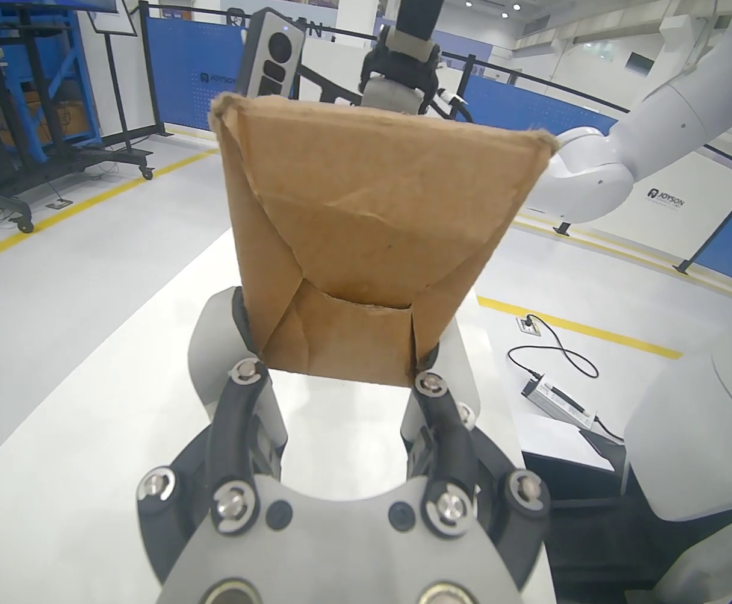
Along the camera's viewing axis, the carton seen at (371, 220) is 7.6 centimetres out.
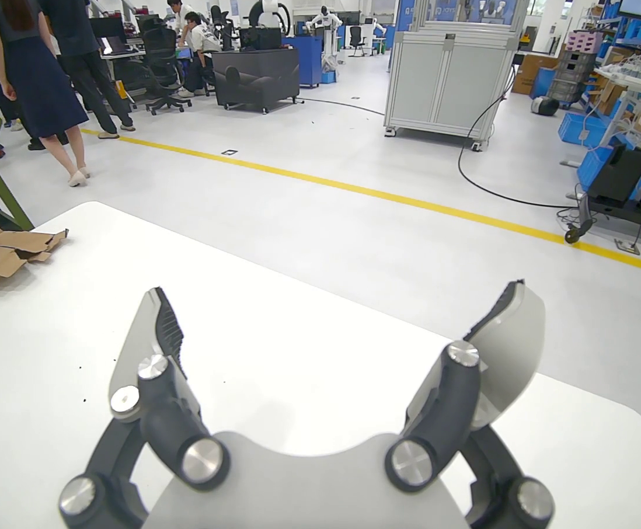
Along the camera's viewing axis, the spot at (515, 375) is 7.1 centimetres out.
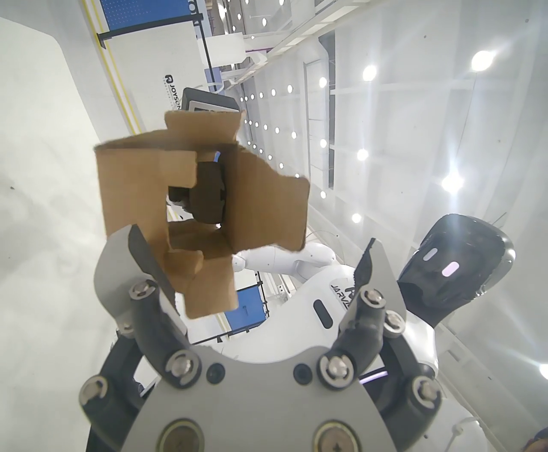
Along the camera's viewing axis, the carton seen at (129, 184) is 11.3 centimetres out.
